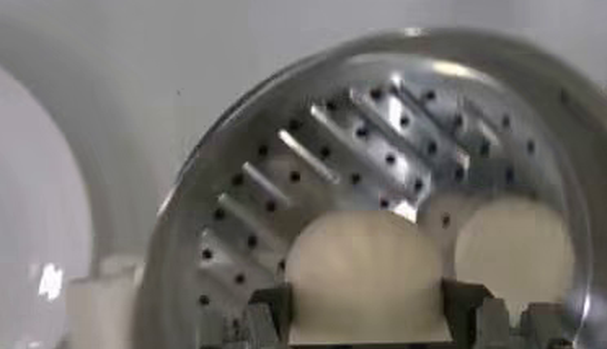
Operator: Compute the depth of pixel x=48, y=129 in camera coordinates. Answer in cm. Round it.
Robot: Approximately 42 centimeters.
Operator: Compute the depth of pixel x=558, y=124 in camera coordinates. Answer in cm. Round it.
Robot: Approximately 33 centimeters.
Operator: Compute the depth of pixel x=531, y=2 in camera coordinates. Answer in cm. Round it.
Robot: Approximately 48 centimeters.
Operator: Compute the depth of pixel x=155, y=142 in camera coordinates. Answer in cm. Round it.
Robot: Approximately 46 centimeters.
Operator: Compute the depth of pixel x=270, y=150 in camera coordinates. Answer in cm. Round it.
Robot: Approximately 32 centimeters.
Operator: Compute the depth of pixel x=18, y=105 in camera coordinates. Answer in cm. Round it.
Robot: Approximately 42 centimeters.
